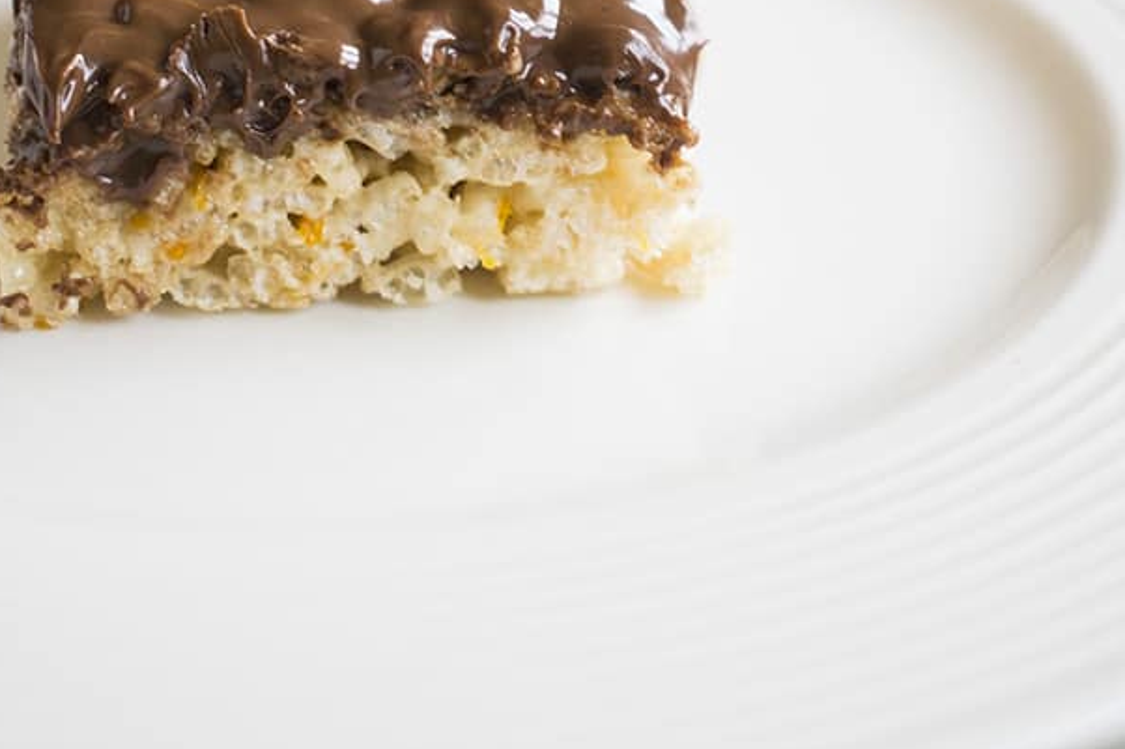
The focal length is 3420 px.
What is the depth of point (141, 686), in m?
0.258
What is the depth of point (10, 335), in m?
0.310
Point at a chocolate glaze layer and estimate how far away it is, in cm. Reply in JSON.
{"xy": [352, 12], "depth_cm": 30.9}
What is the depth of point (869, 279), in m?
0.316
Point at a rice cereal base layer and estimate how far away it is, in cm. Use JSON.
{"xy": [352, 225], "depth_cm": 31.5}
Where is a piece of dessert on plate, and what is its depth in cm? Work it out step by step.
Pixel: (335, 56)
Endpoints: (10, 68), (696, 51)
Apparent span = sqrt((696 - 10)**2 + (68 - 51)**2) = 686 px
Actual span ~ 6.3 cm
Distance = focal length * actual span / apparent span = 3420 * 6.3 / 686 = 31.4 cm
